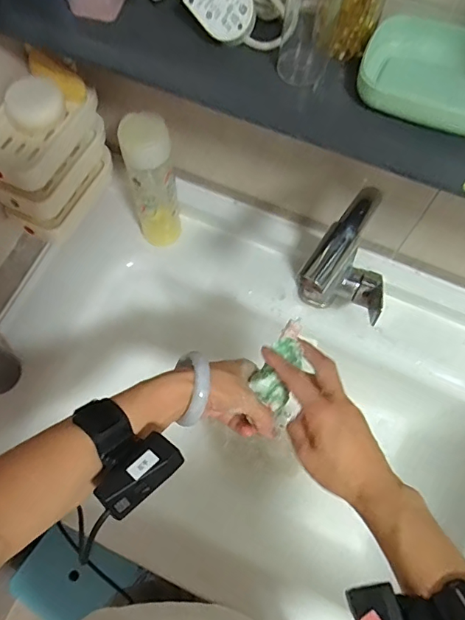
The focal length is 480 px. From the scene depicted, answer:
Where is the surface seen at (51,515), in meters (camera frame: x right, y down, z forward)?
(-0.139, 0.157, 0.341)

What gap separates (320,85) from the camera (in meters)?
0.417

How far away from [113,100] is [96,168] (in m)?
0.083

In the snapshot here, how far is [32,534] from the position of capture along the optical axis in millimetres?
331

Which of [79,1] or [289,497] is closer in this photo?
[79,1]

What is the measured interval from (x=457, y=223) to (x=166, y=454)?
16.95 inches

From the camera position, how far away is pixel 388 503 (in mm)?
368

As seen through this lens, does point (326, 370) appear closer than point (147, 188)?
Yes

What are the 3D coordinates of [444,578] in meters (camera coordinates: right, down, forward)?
(0.146, 0.188, 0.327)

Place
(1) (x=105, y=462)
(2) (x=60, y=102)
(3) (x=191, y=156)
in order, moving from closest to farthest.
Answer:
(1) (x=105, y=462) → (2) (x=60, y=102) → (3) (x=191, y=156)

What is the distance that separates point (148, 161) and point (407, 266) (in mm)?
373

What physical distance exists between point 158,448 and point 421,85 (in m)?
0.351

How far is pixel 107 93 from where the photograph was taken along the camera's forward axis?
1.906 feet

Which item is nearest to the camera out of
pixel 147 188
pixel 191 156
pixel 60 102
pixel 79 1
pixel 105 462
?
pixel 105 462

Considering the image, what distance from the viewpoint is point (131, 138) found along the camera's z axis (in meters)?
0.551

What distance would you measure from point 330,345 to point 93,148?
16.35 inches

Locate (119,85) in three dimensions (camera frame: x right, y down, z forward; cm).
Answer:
(-13.6, -26.2, 57.9)

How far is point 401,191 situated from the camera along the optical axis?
1.878ft

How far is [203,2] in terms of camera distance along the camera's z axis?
1.330 ft

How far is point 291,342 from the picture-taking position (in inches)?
18.76

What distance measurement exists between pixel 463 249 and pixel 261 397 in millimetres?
328

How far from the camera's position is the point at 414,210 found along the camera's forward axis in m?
0.589

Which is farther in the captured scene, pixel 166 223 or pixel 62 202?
pixel 166 223
